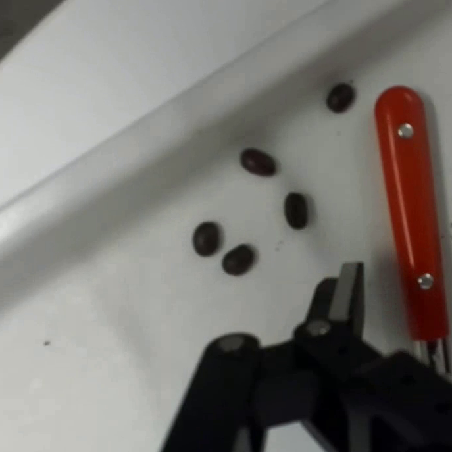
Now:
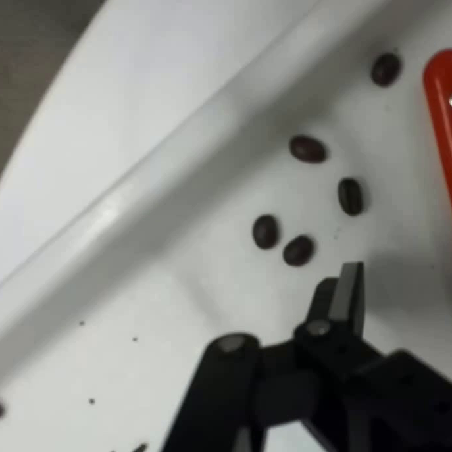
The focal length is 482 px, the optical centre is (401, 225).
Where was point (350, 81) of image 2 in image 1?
[305, 105]
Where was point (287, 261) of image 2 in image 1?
[226, 270]
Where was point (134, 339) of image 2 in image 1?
[47, 344]
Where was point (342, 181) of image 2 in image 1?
[289, 195]
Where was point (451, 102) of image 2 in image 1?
[399, 132]
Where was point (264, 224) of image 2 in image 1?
[205, 230]
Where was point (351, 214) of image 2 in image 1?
[295, 227]
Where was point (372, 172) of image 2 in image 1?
[319, 189]
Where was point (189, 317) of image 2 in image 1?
[113, 322]
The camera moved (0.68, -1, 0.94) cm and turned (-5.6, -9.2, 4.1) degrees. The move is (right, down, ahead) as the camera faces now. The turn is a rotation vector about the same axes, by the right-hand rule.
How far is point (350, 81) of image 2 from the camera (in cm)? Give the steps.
Same point in image 1: (305, 105)
Lens distortion: small
Without the rotation = (305, 105) rotated by (5.6, 9.2, -4.1) degrees = (372, 61)
Parallax in x = 372 - 350 = 22 px
Pixels from centre = 372 - 401 = -29 px
Depth = (focal length * move right - pixels from centre * move ahead) / parallax = (482 * 0.68 - (-29) * 0.94) / 22 = (327.76 - (-27.26)) / 22 = 355.02 / 22 = 16.1 cm
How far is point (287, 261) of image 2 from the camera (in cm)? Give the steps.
Same point in image 1: (226, 270)
Lens distortion: small
Without the rotation = (226, 270) rotated by (5.6, 9.2, -4.1) degrees = (312, 231)
Parallax in y = 231 - 261 = -30 px
Pixels from centre = 231 - 225 = 6 px
Depth = (focal length * move down - pixels from centre * move ahead) / parallax = (482 * (-1) - 6 * 0.94) / (-30) = (-482 - 5.64) / (-30) = -487.64 / (-30) = 16.3 cm
